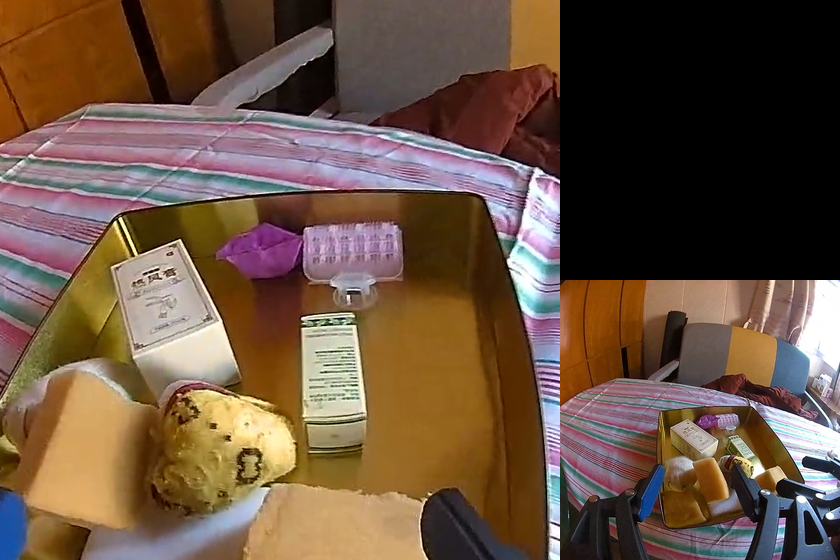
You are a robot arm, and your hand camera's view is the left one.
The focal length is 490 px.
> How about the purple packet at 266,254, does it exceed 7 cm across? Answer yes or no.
no
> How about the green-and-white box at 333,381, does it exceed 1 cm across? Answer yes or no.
yes
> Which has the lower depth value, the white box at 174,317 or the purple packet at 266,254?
the white box
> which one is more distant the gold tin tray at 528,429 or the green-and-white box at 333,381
the green-and-white box
